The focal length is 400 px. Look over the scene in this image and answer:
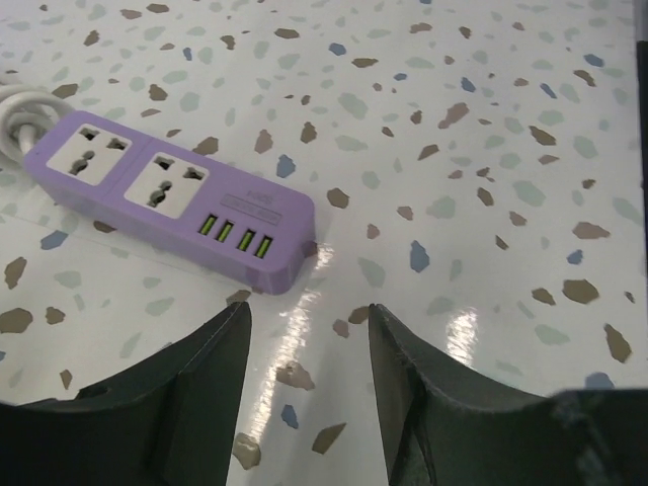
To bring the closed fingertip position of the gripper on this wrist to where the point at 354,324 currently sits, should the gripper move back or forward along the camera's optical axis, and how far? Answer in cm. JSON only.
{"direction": "forward", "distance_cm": 5.9}

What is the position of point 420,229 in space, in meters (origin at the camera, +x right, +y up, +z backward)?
(0.053, 0.010, -0.232)

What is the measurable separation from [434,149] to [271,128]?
0.111 metres

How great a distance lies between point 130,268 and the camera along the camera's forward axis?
223mm

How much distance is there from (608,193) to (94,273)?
0.310m

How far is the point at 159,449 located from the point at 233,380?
51 millimetres

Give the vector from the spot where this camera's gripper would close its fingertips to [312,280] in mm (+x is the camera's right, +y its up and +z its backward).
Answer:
(-2, 5, -70)

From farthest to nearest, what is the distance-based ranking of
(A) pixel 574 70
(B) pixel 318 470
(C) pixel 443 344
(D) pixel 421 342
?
(A) pixel 574 70 > (C) pixel 443 344 > (B) pixel 318 470 > (D) pixel 421 342

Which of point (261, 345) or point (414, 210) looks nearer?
point (261, 345)

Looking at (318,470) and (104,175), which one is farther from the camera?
(104,175)

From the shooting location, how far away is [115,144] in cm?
22.2

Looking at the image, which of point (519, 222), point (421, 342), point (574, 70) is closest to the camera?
point (421, 342)

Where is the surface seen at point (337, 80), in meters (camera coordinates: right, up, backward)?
(0.005, 0.123, -0.291)

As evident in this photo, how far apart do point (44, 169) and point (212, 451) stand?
190 millimetres

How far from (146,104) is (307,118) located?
118mm

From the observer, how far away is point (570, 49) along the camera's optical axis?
30.4 centimetres

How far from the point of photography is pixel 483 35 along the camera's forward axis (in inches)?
12.33

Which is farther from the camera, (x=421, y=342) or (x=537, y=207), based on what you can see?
(x=537, y=207)

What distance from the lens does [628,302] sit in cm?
21.0

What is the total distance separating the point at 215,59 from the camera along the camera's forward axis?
30.4cm

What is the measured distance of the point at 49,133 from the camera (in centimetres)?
21.8

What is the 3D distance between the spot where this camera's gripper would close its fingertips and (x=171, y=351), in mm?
61

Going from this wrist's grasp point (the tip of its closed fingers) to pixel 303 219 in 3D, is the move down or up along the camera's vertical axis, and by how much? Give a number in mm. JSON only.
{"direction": "up", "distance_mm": 38}

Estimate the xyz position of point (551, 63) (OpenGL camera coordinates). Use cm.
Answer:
(16.8, 13.9, -29.7)

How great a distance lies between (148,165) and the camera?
212 mm

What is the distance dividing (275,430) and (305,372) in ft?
0.098

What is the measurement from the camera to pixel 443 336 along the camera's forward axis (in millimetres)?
203
